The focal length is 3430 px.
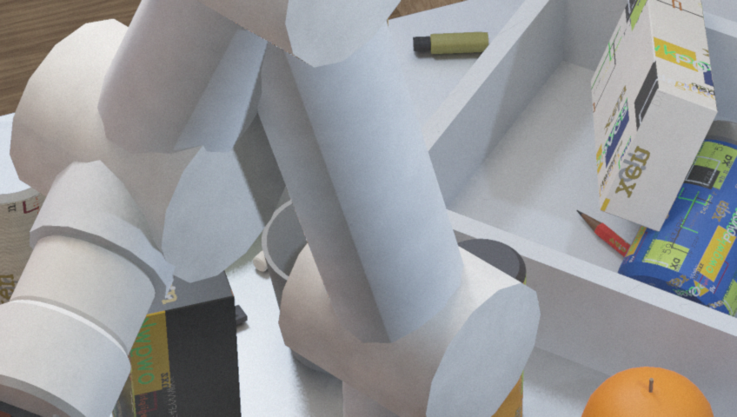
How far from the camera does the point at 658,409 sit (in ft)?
6.57

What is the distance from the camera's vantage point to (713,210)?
6.880ft

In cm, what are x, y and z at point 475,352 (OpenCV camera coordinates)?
(5.8, 7.8, 185.0)

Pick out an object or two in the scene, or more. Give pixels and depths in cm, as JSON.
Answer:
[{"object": "plug", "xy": [452, 43], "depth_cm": 233.7}]

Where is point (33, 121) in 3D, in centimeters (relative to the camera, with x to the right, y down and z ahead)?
(-16.9, -4.4, 173.0)

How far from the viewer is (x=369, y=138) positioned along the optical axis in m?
1.69

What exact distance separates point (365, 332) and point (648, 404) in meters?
0.24

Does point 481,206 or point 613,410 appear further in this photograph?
point 481,206

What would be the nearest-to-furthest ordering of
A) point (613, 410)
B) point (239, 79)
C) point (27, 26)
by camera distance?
point (239, 79), point (613, 410), point (27, 26)

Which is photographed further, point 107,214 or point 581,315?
point 581,315

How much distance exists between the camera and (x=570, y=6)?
2298mm

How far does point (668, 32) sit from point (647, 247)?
0.14 meters

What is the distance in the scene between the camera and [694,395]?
2019 mm

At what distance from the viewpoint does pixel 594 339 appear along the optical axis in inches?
83.11

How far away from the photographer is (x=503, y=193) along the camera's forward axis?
2240mm

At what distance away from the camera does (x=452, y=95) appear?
2.20m

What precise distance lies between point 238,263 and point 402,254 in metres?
0.44

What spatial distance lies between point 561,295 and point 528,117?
223 millimetres
